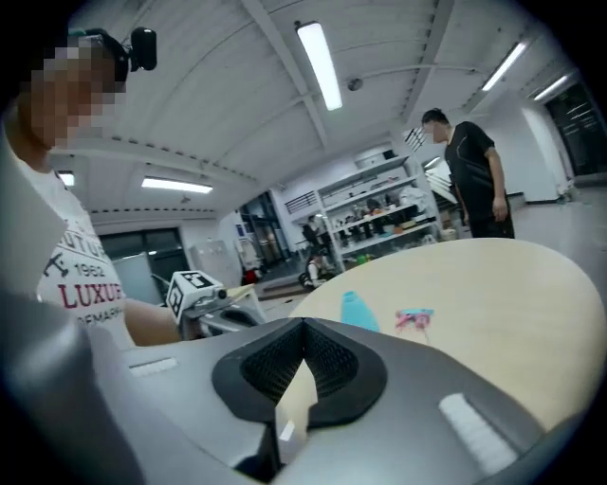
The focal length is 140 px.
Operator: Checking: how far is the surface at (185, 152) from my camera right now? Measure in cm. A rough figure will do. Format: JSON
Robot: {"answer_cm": 154}
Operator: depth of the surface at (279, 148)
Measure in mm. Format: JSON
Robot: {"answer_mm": 2472}
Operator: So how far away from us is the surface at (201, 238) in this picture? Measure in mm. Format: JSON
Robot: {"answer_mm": 3467}
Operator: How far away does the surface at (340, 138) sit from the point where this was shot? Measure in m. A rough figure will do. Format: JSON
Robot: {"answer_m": 2.66}
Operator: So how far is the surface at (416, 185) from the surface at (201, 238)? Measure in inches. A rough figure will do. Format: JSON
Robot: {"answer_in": 209}
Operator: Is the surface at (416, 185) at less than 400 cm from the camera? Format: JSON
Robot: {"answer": true}
